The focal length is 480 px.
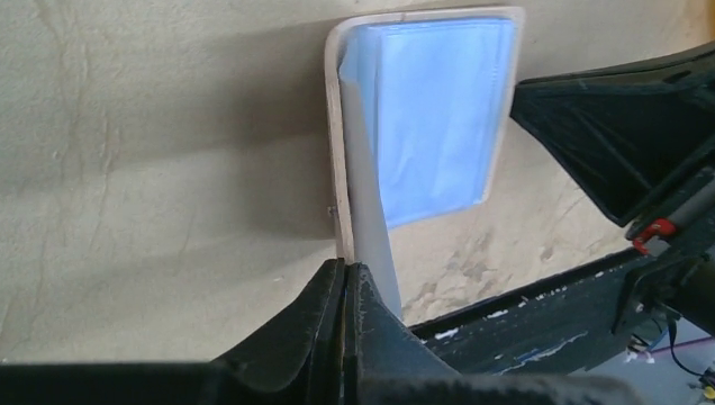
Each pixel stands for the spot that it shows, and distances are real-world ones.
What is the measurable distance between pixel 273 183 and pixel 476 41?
4.20 inches

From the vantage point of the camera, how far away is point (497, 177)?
0.27m

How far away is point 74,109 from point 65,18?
1.08 inches

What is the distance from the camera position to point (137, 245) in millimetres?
185

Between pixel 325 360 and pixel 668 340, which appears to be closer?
pixel 325 360

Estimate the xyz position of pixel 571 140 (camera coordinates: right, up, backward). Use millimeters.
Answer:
(96, 28, -212)

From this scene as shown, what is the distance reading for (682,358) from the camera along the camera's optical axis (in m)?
0.59

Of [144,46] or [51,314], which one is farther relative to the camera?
[51,314]

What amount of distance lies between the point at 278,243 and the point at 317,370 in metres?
0.15

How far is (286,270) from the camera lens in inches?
8.93

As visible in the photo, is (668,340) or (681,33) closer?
(681,33)

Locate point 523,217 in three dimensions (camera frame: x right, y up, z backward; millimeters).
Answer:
(105, -9, -303)

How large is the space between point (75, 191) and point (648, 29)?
1.003 ft

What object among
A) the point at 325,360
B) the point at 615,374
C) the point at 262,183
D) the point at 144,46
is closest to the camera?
the point at 325,360

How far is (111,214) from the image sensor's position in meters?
0.17

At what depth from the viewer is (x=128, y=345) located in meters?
0.20

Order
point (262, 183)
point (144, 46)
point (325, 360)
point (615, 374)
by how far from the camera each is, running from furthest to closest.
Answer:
point (615, 374) → point (262, 183) → point (144, 46) → point (325, 360)

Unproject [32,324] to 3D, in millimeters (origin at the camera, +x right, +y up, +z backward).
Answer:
(-119, -44, -179)

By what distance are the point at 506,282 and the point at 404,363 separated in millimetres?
275

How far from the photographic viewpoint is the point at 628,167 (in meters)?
0.20

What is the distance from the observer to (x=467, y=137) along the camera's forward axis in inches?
9.07

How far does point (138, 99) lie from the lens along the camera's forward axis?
16.0 cm

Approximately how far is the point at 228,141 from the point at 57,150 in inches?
2.16
